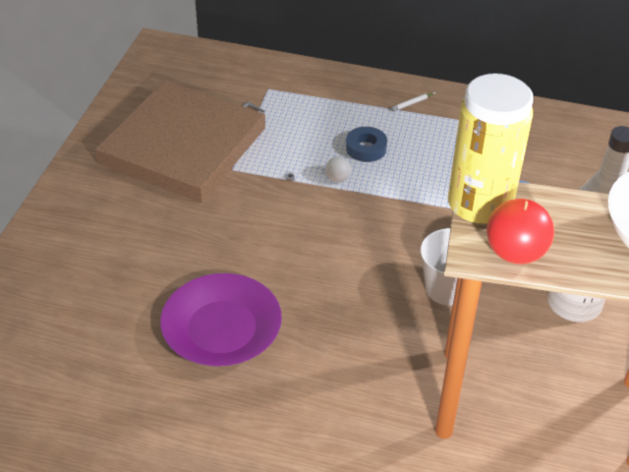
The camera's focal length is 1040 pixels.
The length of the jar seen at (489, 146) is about 0.16 m.
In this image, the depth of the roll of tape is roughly 1.63 m.
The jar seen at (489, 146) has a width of 0.07 m.
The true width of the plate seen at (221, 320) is 0.16 m.
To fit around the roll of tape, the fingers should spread 0.06 m.
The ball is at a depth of 1.57 m.
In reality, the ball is 0.04 m wide.
